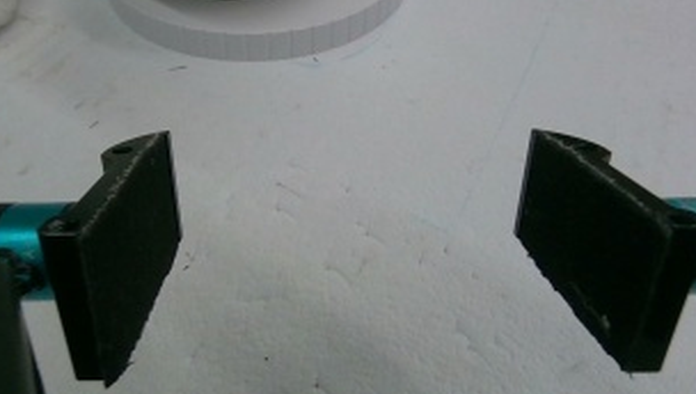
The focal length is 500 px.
### Say the depth of the point at <133, 8>.
Depth: 228 millimeters.

### Let me know the depth of the point at <596, 301>.
Looks like 91 millimeters.

### How far is the point at <28, 319> from me, looking through this camera?
About 146 millimeters.

### Can you tell how far the point at <339, 257> is from the camera?
Its depth is about 170 millimeters.

